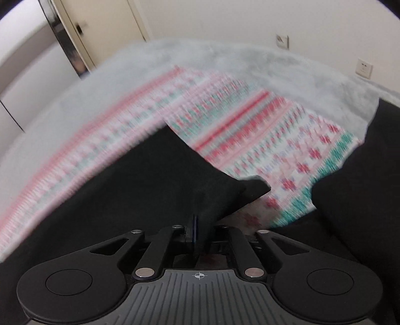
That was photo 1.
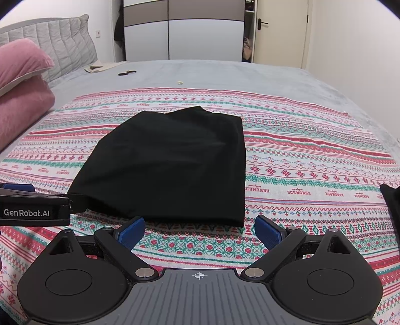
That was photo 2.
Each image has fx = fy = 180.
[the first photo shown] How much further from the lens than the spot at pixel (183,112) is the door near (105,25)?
About 49.2 in
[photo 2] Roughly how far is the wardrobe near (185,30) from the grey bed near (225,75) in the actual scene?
About 57.3 in
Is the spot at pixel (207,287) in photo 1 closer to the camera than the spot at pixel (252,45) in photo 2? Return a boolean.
True
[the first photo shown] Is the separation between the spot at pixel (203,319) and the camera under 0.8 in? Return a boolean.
False
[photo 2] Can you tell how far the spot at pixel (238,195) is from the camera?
About 9.4 in
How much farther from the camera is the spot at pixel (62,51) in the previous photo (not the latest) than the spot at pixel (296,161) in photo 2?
33.4 in
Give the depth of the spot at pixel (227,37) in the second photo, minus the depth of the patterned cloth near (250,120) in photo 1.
56.4 in
